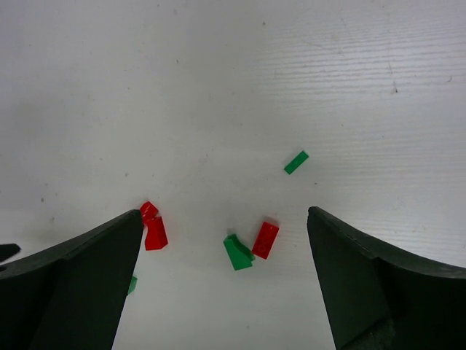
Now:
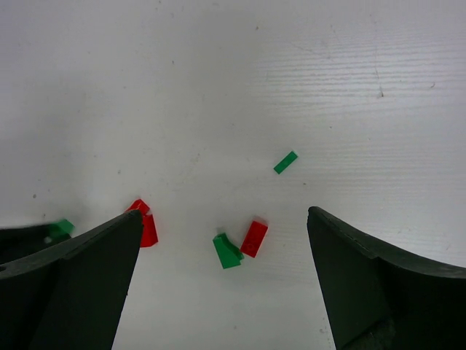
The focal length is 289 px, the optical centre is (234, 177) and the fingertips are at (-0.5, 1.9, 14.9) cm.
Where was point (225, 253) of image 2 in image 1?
[236, 255]
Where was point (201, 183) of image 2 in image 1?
[210, 184]
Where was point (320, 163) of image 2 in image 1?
[332, 162]
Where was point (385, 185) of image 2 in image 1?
[399, 184]
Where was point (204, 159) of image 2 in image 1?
[212, 160]
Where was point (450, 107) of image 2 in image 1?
out of view
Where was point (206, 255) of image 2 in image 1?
[217, 257]
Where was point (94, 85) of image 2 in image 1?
[97, 87]
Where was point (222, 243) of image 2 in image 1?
[233, 245]
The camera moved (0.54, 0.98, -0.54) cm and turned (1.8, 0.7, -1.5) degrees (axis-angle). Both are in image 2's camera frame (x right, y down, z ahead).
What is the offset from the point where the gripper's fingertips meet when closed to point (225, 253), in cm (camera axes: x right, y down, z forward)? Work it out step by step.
Same point in image 1: (236, 255)
Lens distortion: small
Without the rotation = (236, 255) rotated by (-1.8, -0.7, 1.5) degrees = (230, 265)
Shift in y = 265 - 253 = 12 px
Pixels from centre = 265 - 177 = 88 px
Depth = (focal length * move down - pixels from centre * move ahead) / shift = (289 * 0.98 - 88 * (-0.54)) / 12 = (283.22 - (-47.52)) / 12 = 330.74 / 12 = 27.6 cm
Right of the camera = (x - centre x) * depth / focal length = (225 - 234) * 27.6 / 289 = -0.9 cm
Down from the camera = (y - centre y) * depth / focal length = (253 - 177) * 27.6 / 289 = 7.3 cm
From the fingertips = (right, down, depth) - fingertips = (-0.9, 7.3, 27.6) - (-0.5, 1.9, 14.9) = (-0.4, 5.4, 12.7) cm
Between the fingers? no
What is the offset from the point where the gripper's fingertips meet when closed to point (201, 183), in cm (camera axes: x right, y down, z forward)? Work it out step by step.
Same point in image 1: (210, 184)
Lens distortion: small
Without the rotation = (210, 184) rotated by (-1.8, -0.7, 1.5) degrees = (206, 192)
Shift in y = 192 - 183 = 9 px, too small to triangulate
Estimated depth ~ 29.2 cm
Right of the camera = (x - centre x) * depth / focal length = (201 - 234) * 29.2 / 289 = -3.3 cm
Down from the camera = (y - centre y) * depth / focal length = (183 - 177) * 29.2 / 289 = 0.6 cm
From the fingertips = (right, down, depth) - fingertips = (-3.3, 0.6, 29.2) - (-0.5, 1.9, 14.9) = (-2.8, -1.3, 14.3) cm
Between the fingers? no
